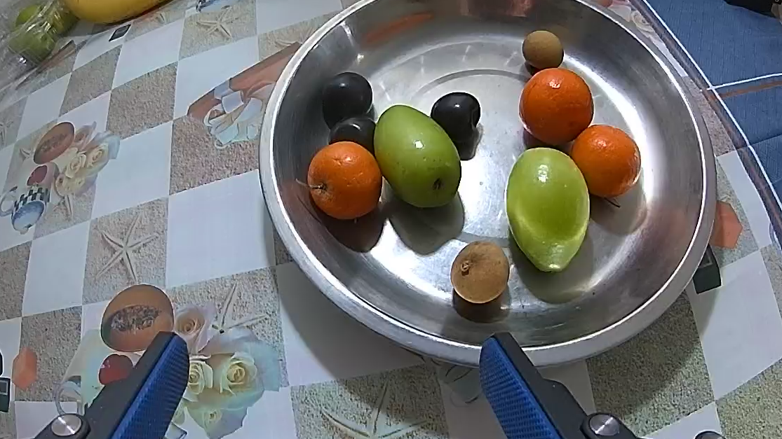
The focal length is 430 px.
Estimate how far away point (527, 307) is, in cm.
17.5
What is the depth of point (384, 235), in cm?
20.7
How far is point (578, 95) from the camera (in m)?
0.178
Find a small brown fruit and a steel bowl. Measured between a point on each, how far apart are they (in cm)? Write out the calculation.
Small brown fruit: at (479, 274), depth ≈ 16.9 cm
Steel bowl: at (428, 40), depth ≈ 25.2 cm
Offset across the image ≈ 13.8 cm
Depth offset = 25.2 − 16.9 = 8.3 cm
Distance = √(offset across the image² + depth offset²) = √(13.8² + 8.3²) = 16.1 cm
